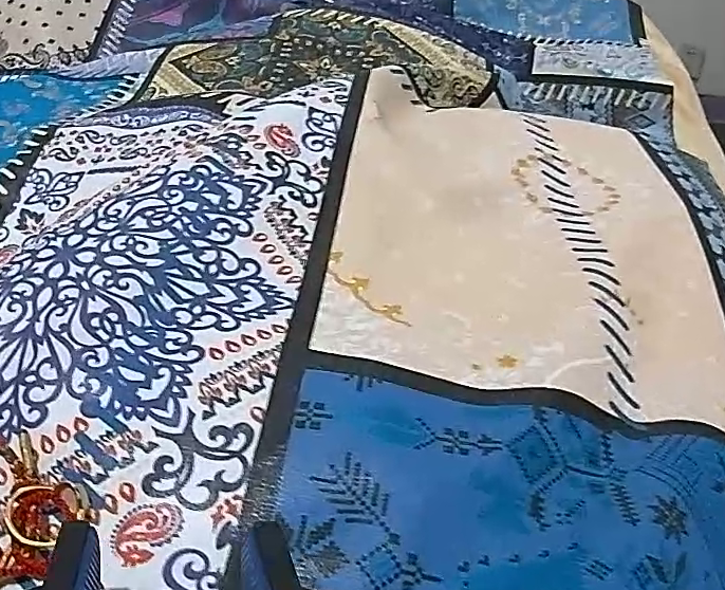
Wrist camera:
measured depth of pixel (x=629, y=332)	0.213 m
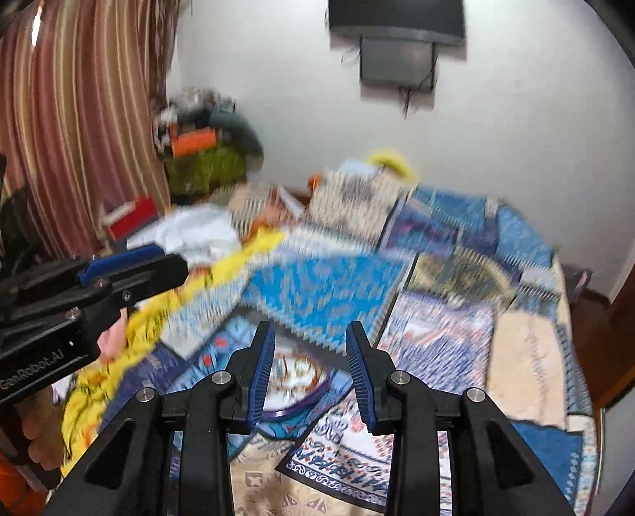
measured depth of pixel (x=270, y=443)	0.208 m
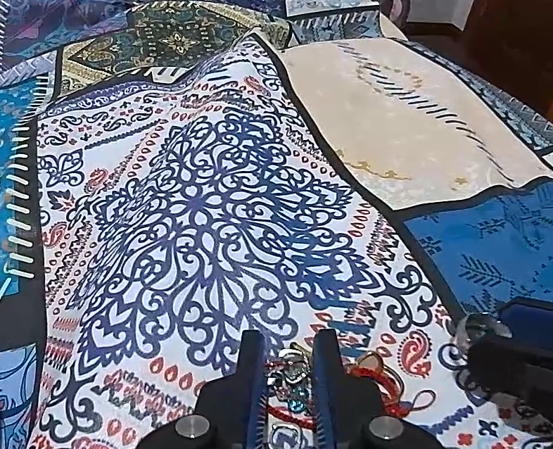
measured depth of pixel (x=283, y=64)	0.270 m
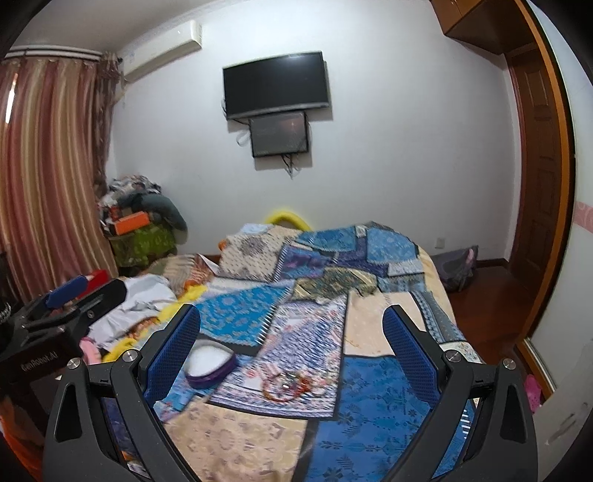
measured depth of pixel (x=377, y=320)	0.421 m
